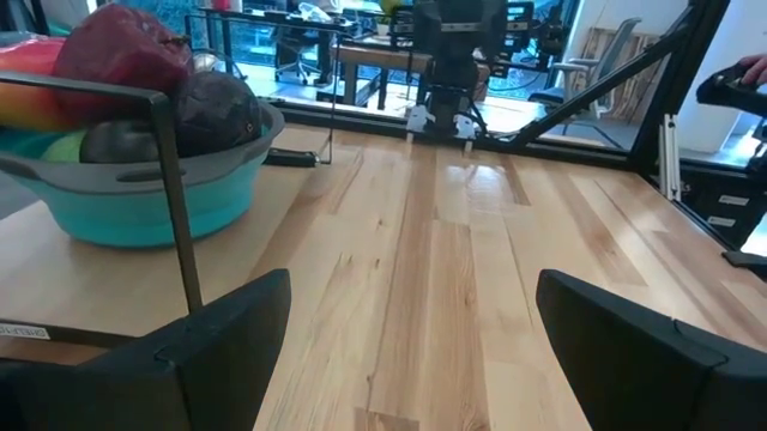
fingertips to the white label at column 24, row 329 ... 243 millimeters
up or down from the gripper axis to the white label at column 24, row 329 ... down
